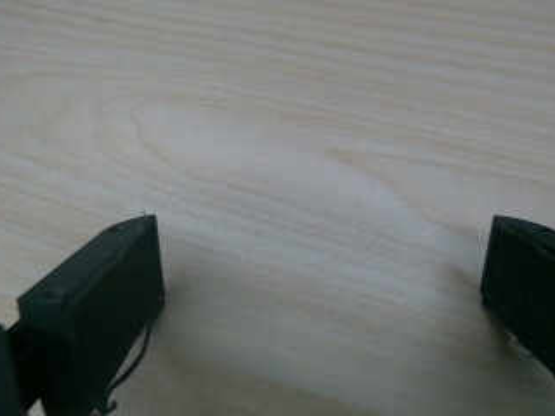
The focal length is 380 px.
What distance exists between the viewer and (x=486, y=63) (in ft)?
0.46

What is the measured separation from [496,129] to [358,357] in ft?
0.30

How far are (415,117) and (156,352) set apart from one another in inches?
4.28

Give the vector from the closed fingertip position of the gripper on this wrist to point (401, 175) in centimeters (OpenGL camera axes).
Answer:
(2.7, 1.7, -0.6)

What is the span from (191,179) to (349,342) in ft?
0.22

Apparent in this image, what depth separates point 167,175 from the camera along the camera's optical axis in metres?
0.12

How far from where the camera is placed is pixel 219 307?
0.10 metres

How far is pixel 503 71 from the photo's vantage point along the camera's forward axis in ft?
0.45

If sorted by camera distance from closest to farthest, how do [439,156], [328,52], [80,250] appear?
[80,250], [439,156], [328,52]

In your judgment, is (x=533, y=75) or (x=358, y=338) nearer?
(x=358, y=338)

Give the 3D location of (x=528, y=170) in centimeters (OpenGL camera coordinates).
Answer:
(8.0, 1.2, -11.7)

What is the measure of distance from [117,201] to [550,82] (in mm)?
157

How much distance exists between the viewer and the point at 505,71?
0.453 feet

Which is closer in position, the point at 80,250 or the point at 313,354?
the point at 80,250

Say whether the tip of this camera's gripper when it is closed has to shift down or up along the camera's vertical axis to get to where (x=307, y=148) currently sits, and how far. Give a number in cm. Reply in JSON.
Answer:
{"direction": "up", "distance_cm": 2.6}

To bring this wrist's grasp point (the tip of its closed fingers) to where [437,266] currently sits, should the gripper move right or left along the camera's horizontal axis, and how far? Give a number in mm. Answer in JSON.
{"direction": "right", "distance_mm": 32}

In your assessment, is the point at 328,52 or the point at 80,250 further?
the point at 328,52

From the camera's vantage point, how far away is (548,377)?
8.9 centimetres

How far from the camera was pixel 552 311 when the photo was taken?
0.07m

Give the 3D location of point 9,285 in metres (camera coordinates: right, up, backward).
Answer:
(-0.073, -0.021, -0.104)

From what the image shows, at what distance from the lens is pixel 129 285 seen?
0.07 meters

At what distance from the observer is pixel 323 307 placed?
0.324 ft

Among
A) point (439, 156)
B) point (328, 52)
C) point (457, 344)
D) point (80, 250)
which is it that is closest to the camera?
point (80, 250)

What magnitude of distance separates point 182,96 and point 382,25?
0.09 metres

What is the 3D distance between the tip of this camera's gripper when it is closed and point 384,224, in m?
0.02

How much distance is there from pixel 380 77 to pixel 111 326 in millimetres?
121

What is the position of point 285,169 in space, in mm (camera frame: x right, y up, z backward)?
(3, 12, -120)
